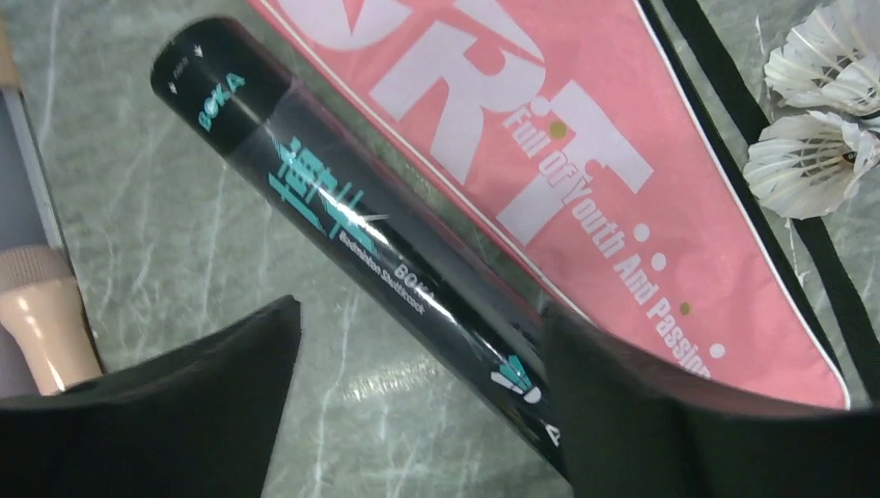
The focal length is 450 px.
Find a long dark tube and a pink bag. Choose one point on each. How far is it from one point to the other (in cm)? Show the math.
Long dark tube: pixel (246, 104), depth ≈ 24.2 cm
Pink bag: pixel (523, 98), depth ≈ 29.3 cm
Difference in the image plane ≈ 16.1 cm
Depth difference = 29.3 − 24.2 = 5.1 cm
Total distance = √(difference in the image plane² + depth difference²) = √(16.1² + 5.1²) = 16.9 cm
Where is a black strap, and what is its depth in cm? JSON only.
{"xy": [686, 23], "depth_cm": 30.1}
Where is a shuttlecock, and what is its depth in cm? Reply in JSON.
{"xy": [814, 153], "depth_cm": 30.5}
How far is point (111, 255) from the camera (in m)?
0.316
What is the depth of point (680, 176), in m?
0.298
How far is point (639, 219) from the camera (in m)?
0.298
